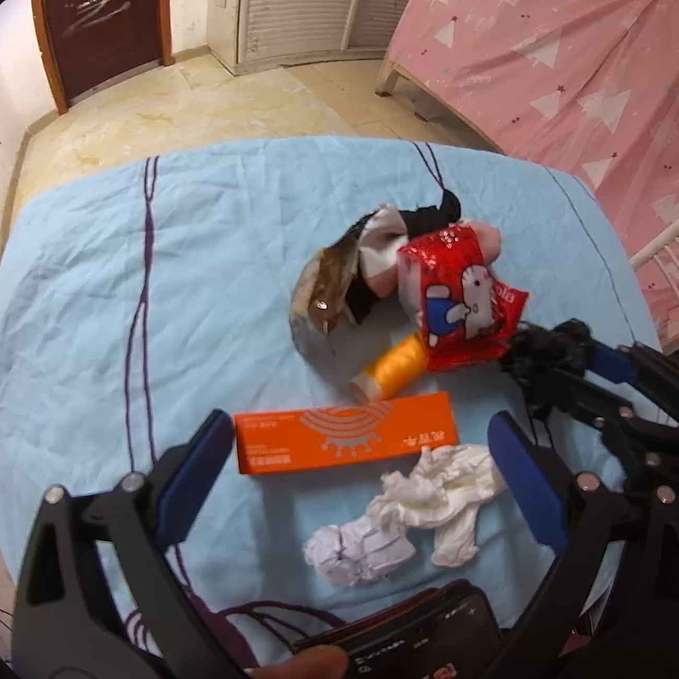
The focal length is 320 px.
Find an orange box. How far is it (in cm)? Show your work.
Pixel: (342, 434)
Edges: (342, 405), (349, 463)
Apparent size = √((349 - 342)² + (463 - 405)²) = 58 px
True size ≈ 2.3 cm
Distance from the camera = focal length × true size / apparent size = 320 × 2.3 / 58 = 12.7 cm
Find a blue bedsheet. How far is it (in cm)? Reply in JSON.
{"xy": [240, 213], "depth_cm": 16.8}
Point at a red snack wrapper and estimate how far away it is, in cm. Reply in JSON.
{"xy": [466, 314], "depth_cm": 12.8}
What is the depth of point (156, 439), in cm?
11.8
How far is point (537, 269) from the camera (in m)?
0.211
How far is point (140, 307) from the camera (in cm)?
13.7
